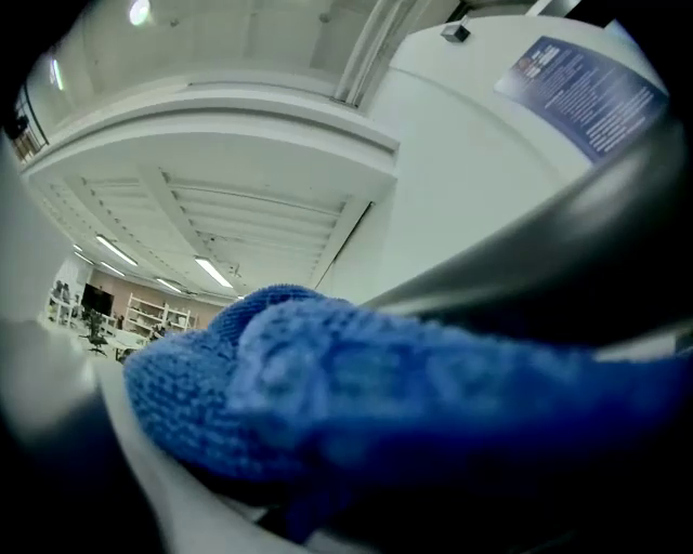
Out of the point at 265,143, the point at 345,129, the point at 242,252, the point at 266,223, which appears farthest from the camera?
the point at 242,252

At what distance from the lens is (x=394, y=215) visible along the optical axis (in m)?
0.80

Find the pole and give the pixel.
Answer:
[606, 272]

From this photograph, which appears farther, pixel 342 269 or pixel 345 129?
pixel 342 269

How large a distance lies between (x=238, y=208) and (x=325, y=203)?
0.86m

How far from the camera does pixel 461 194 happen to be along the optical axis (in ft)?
1.36

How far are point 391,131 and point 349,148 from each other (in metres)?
0.37

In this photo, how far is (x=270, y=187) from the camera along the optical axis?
1.18 metres

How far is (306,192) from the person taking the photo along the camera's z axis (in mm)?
1250

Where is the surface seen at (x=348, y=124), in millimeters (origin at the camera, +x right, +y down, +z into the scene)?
(8, -881, 764)

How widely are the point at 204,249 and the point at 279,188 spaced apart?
1.70m

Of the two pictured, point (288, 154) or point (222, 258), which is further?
point (222, 258)

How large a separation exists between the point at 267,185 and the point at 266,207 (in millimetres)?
282

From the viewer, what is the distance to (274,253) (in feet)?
7.03

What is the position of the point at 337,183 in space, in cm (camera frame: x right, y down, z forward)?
(-5.6, -53.5, 88.6)

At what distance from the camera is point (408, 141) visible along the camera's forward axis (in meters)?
0.73

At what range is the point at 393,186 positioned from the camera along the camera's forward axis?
849mm

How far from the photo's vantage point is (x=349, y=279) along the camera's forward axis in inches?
52.23
